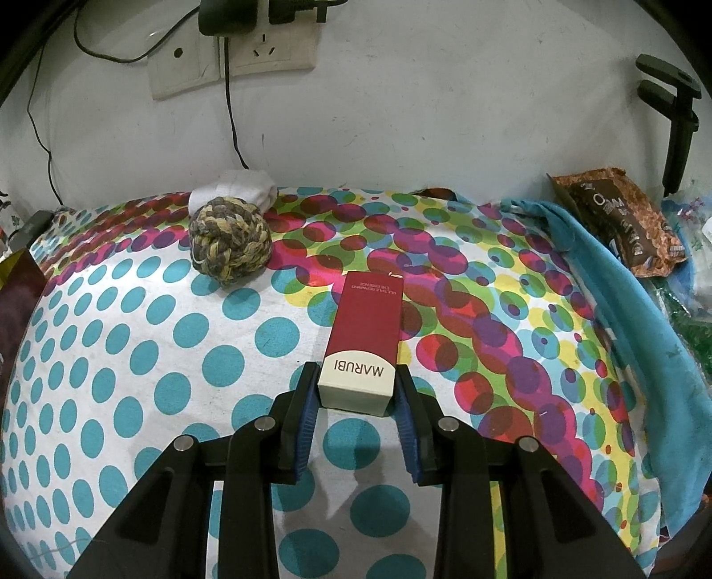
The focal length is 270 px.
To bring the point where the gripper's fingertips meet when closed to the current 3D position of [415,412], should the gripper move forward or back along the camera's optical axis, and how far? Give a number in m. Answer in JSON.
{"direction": "back", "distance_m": 0.047}

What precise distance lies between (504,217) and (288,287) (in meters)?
0.212

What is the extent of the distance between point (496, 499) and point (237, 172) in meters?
0.263

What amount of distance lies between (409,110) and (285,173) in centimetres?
12.9

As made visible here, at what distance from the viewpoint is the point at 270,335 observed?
140mm

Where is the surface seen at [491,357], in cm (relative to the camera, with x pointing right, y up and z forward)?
(7.5, -3.1, 13.6)

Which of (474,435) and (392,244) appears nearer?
(474,435)

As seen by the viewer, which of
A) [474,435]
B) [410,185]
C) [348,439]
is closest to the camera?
[474,435]

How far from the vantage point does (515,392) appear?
0.122m

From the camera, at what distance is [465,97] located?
0.550ft

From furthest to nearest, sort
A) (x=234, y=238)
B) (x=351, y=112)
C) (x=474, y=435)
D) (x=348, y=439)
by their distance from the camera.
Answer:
(x=351, y=112), (x=234, y=238), (x=348, y=439), (x=474, y=435)

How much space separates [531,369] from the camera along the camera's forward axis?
130 millimetres

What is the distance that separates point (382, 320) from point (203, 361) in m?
0.096

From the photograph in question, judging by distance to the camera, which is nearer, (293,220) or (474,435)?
(474,435)

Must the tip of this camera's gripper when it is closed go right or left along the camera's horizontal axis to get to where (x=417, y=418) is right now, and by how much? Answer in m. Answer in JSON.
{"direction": "right", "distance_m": 0.018}

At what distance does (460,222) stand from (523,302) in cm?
8.9

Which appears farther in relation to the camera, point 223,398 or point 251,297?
point 251,297

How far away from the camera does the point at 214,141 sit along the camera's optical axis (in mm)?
206

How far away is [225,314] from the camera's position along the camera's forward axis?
14.6cm

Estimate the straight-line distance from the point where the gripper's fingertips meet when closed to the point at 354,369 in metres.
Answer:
0.031

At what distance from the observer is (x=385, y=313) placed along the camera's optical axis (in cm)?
11.6

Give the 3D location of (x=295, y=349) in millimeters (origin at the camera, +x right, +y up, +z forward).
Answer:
(-30, -24, 135)

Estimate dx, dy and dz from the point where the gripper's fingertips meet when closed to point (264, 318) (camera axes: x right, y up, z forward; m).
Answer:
(-0.052, 0.027, 0.017)

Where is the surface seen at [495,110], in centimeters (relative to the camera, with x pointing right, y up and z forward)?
(12.2, 16.6, 17.1)

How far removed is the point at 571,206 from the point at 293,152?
262mm

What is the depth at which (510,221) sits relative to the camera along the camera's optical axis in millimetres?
227

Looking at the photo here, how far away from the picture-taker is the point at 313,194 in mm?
231
